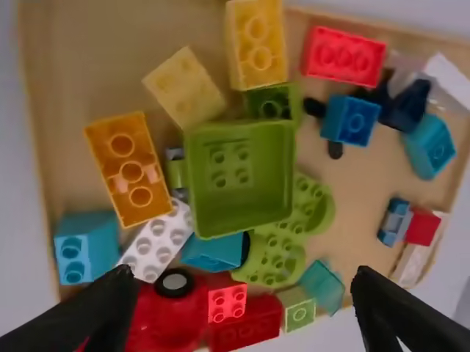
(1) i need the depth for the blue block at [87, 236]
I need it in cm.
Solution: 16.7 centimetres
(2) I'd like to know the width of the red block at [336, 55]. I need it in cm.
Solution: 3.4 centimetres
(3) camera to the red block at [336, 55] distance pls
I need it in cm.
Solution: 20.8 centimetres
